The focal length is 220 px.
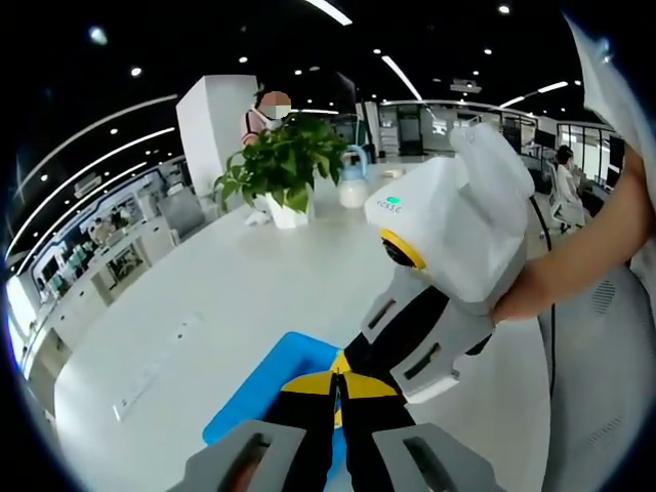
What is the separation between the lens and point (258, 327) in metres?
0.34

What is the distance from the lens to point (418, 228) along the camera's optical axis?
0.270 ft

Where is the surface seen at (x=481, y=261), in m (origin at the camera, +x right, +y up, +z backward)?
(0.060, 0.001, -0.078)

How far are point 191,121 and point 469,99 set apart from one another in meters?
6.14

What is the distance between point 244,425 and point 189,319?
441 mm

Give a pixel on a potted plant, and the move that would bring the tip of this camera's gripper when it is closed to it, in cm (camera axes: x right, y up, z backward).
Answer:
(282, 163), offset (-13.9, 29.6, -34.1)

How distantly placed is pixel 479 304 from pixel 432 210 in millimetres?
57

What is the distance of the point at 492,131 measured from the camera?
0.210 ft

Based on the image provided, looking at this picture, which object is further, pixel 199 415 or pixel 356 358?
pixel 199 415

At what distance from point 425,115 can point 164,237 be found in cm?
613.8

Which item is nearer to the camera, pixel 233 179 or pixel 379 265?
pixel 379 265

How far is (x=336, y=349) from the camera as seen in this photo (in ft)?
0.73

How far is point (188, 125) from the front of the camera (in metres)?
2.11

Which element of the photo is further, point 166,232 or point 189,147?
point 189,147

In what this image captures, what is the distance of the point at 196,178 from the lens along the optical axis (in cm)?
264.5

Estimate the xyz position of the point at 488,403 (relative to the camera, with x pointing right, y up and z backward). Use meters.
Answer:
(0.173, -0.162, -0.170)

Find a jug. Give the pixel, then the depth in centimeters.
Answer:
(355,189), 67.6 centimeters

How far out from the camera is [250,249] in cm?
59.1

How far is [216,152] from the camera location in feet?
7.49
